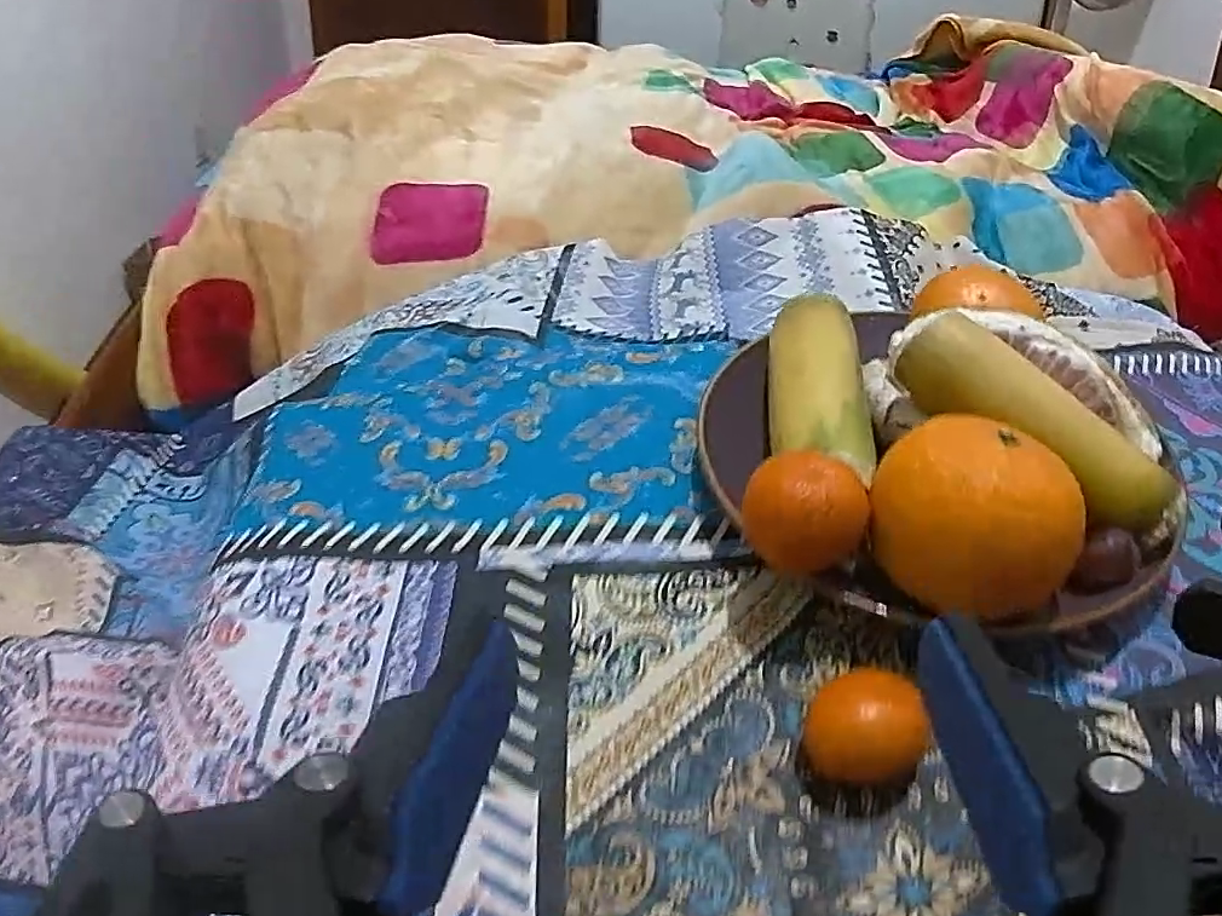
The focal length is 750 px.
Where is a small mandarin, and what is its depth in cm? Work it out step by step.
Pixel: (807, 511)
Opposite edges: (743, 495), (868, 534)
Size in pixels = √((868 − 743)² + (534 − 495)²) = 131 px
Real size ≈ 3.7 cm
Depth = focal length × real size / size in pixels = 750 × 3.7 / 131 = 21.2 cm
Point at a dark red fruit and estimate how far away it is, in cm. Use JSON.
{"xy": [1105, 557], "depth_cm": 21.8}
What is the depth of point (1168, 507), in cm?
21.9
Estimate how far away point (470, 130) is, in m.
0.628
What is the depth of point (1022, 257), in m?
0.604
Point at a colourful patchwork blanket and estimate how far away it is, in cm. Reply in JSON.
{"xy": [719, 163], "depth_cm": 60.2}
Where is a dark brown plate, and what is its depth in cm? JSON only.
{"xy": [721, 428], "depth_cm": 28.1}
